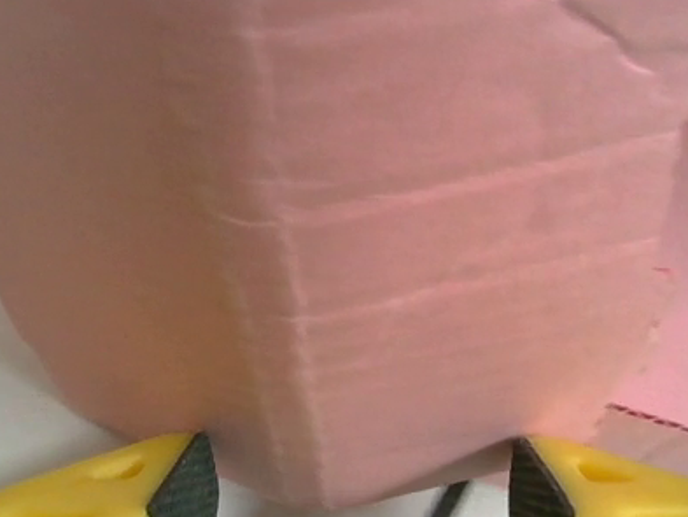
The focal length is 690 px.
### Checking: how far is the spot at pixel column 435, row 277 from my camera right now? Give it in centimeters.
approx. 7.0 cm

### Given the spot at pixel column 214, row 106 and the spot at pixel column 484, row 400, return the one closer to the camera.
the spot at pixel column 214, row 106

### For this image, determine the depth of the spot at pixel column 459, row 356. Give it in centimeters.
approx. 8.0 cm

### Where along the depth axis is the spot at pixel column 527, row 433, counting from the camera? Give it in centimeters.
approx. 9.5 cm

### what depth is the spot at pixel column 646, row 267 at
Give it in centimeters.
approx. 7.5 cm

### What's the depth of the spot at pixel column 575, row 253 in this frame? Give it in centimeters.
approx. 7.1 cm

